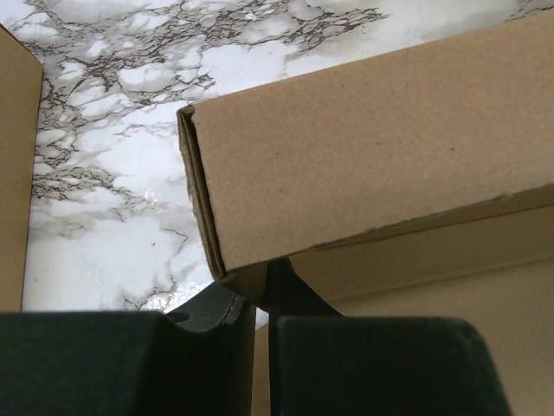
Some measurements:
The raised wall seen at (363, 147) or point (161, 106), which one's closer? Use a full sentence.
Weighing point (161, 106) against the raised wall seen at (363, 147) for camera distance, the nearer is the raised wall seen at (363, 147).
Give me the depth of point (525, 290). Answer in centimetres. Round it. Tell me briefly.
Point (525, 290) is at a depth of 17 centimetres.
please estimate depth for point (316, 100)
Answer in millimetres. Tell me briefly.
Point (316, 100) has a depth from the camera of 56 millimetres.
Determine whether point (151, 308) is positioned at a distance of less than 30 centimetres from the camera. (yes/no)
Yes
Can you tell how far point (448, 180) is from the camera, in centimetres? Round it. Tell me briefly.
Point (448, 180) appears at a camera distance of 5 centimetres.
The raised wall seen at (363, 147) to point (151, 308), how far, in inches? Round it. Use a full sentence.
Taking depth into account, the raised wall seen at (363, 147) and point (151, 308) are 7 inches apart.
